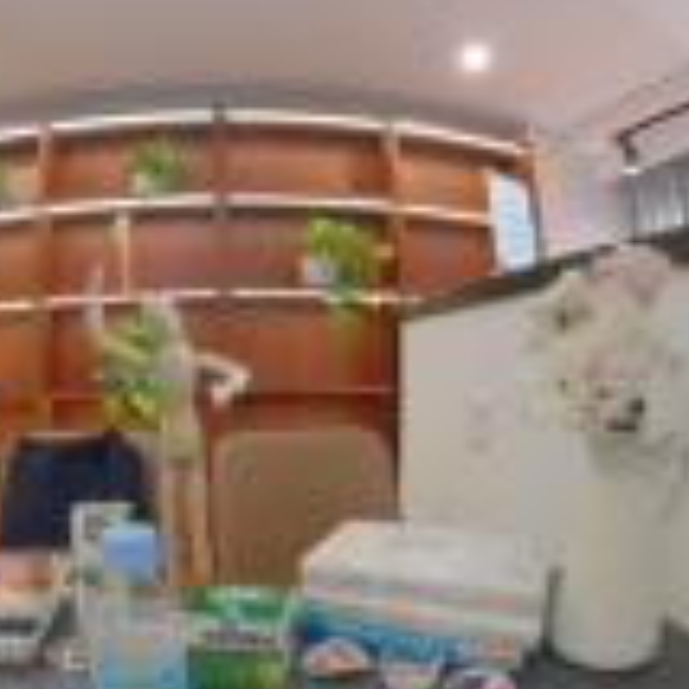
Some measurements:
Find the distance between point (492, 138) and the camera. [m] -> 2.72
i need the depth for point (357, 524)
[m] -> 0.62
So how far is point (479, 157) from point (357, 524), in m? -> 2.66
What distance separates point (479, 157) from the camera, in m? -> 2.86
